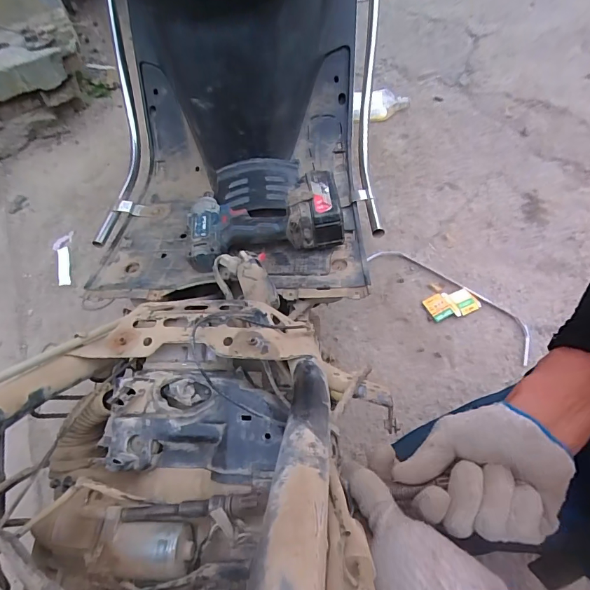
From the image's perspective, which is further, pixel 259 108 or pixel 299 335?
pixel 259 108

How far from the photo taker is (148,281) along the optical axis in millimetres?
625

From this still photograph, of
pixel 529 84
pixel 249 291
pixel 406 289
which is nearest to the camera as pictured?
pixel 249 291

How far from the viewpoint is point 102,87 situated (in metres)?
1.282

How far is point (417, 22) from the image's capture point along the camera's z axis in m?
1.468

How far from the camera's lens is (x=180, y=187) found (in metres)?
0.739

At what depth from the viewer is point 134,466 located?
43.8 centimetres

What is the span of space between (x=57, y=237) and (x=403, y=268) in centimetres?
91.1

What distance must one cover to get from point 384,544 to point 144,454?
27.5 centimetres

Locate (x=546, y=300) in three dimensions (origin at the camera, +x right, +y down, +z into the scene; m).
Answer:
(0.557, 0.013, 0.893)

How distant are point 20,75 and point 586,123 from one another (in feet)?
5.212

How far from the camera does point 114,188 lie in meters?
1.137

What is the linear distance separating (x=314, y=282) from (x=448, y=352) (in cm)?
41.6

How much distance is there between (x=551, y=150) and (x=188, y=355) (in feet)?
3.830

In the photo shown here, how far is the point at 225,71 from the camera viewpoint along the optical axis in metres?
0.595

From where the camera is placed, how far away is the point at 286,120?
2.336 feet

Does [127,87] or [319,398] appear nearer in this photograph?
[319,398]

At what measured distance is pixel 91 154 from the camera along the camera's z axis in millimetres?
1155

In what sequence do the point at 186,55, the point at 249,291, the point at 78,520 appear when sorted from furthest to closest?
the point at 186,55, the point at 249,291, the point at 78,520

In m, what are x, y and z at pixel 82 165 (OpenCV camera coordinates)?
(-0.606, -0.368, 1.148)

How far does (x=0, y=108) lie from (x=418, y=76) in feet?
4.163

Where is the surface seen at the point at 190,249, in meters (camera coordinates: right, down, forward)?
(-0.153, -0.067, 0.589)

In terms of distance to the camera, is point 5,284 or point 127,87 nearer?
point 127,87
